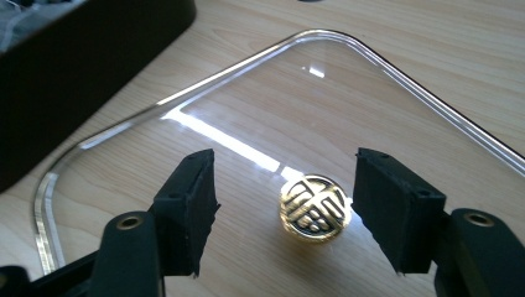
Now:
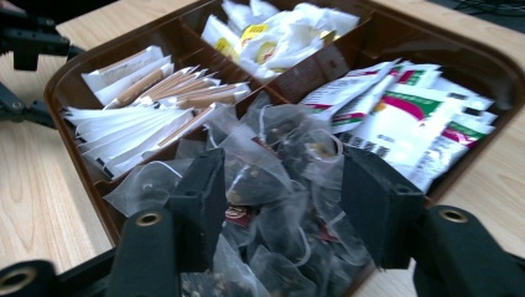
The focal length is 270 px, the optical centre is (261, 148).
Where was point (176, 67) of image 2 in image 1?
out of view
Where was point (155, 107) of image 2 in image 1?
out of view
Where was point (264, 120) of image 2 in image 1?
out of view
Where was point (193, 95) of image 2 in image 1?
out of view
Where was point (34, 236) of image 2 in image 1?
out of view
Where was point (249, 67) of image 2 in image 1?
out of view
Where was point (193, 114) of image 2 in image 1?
out of view
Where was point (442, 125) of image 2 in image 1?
out of view
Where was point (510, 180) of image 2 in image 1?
[220, 30]
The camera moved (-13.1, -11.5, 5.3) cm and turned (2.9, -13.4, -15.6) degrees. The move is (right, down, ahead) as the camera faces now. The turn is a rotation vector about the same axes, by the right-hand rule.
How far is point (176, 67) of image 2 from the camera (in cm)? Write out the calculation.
Same point in image 1: out of view, so can't triangulate
Depth ≈ 26.4 cm
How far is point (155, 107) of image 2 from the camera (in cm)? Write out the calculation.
Same point in image 1: out of view, so can't triangulate
Depth ≈ 18.7 cm
